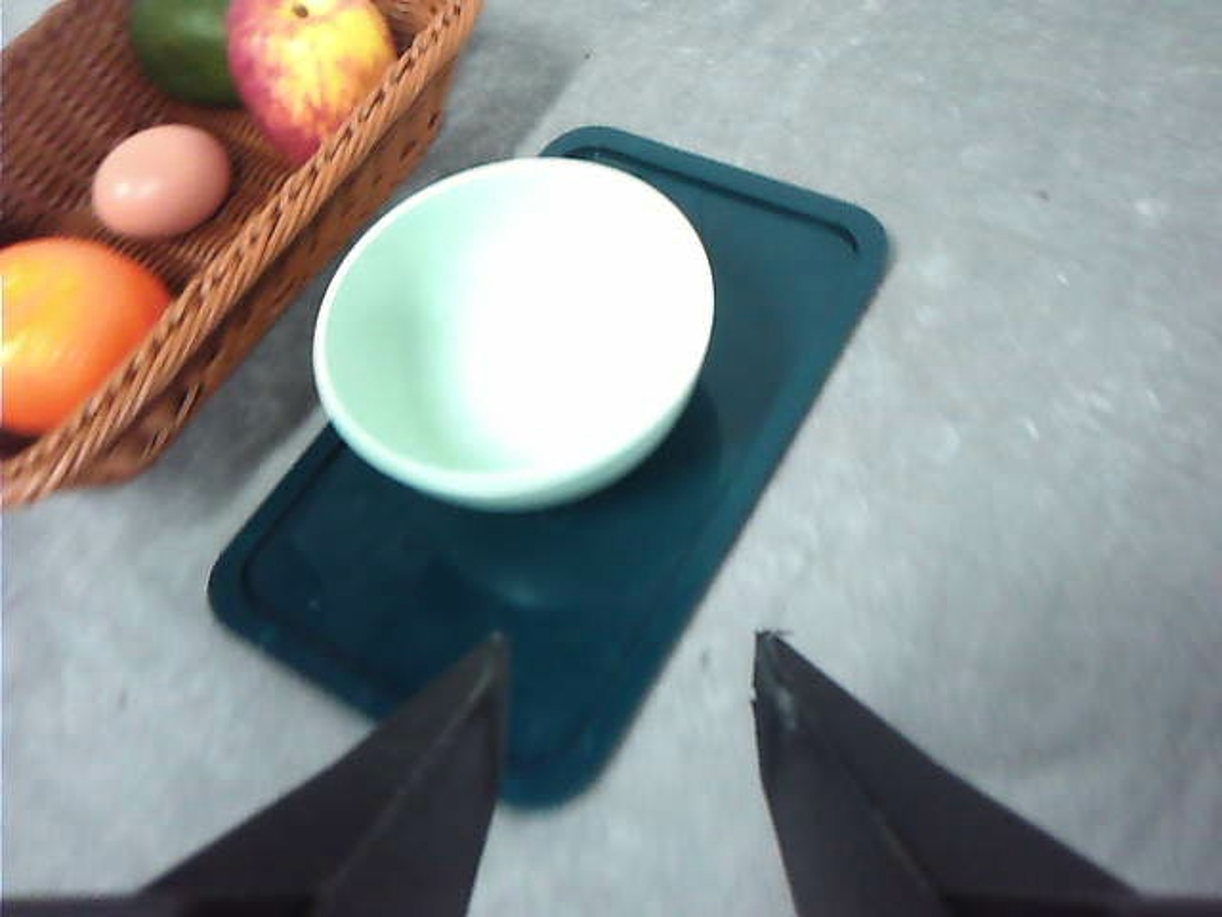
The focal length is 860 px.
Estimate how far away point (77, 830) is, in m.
0.287
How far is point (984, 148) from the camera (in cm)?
37.5
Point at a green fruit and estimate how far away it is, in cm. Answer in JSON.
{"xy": [176, 33], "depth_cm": 38.6}
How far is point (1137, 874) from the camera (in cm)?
24.6
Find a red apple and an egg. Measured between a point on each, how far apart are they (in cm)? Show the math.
Red apple: at (308, 58), depth ≈ 34.5 cm
Egg: at (163, 180), depth ≈ 36.6 cm
Gap in the image plane ≈ 8.1 cm
Depth gap = 36.6 − 34.5 = 2.1 cm
Distance = √(gap in the image plane² + depth gap²) = √(8.1² + 2.1²) = 8.4 cm
